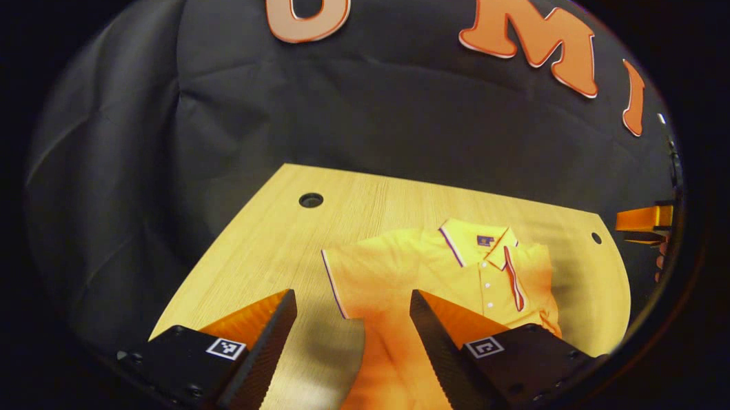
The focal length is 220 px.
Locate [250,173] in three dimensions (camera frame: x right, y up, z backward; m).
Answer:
(-0.354, 0.111, -0.611)

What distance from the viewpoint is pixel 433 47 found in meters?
0.32

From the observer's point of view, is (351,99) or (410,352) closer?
(410,352)

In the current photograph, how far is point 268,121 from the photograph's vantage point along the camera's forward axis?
525 mm

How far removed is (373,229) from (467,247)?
20.1 cm

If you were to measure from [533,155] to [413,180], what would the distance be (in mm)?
347

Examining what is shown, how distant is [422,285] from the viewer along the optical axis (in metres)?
0.34

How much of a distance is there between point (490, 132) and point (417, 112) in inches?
7.43

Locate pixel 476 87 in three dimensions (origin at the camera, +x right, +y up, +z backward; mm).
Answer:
(248, 285, -367)

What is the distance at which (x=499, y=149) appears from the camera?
0.46 metres

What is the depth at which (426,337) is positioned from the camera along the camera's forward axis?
0.359 ft

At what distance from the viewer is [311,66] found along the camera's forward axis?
402mm

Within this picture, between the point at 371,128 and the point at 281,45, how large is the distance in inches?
13.21

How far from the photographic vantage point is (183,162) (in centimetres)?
50.6

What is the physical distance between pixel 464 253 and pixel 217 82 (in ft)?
2.67

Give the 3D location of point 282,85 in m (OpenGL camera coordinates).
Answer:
(-0.200, 0.338, -0.446)

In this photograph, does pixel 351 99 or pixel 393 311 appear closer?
pixel 393 311

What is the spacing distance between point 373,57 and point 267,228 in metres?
0.47

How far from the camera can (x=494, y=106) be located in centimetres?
38.9

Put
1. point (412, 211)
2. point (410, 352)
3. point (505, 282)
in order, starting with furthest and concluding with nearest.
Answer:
1. point (412, 211)
2. point (505, 282)
3. point (410, 352)

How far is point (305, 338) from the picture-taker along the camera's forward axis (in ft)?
0.84

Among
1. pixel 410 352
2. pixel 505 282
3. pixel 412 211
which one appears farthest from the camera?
pixel 412 211
